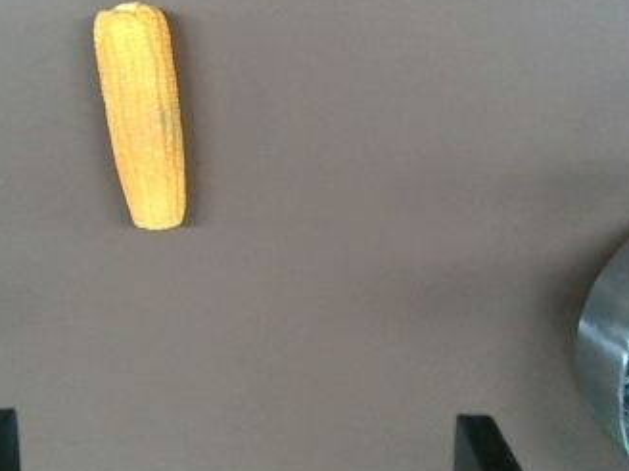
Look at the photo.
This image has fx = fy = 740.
Can you tell if the spot at (426,416) is closer to the camera than the spot at (162,14)?
[1] Yes [2] No
2
At what distance from the camera does the spot at (23,121) appear?
[1] 30.8 centimetres [2] 52.0 centimetres
2
I'd like the distance from the camera to the spot at (440,226).
[1] 56.2 centimetres [2] 12.1 centimetres [3] 26.1 centimetres
1
Find the distance between the spot at (162,14) and the spot at (43,276).
[1] 38.9 centimetres [2] 12.2 centimetres [3] 21.8 centimetres [4] 6.9 centimetres
3
what depth is the spot at (43,276) at
[1] 55.5 centimetres [2] 146.4 centimetres [3] 90.2 centimetres
1
From this vantage point, how far off is the spot at (443,334)?
[1] 30.2 centimetres [2] 58.8 centimetres [3] 114.4 centimetres
2
I want to know how far the spot at (179,44) is from the camera.
[1] 111.8 centimetres [2] 51.1 centimetres
2
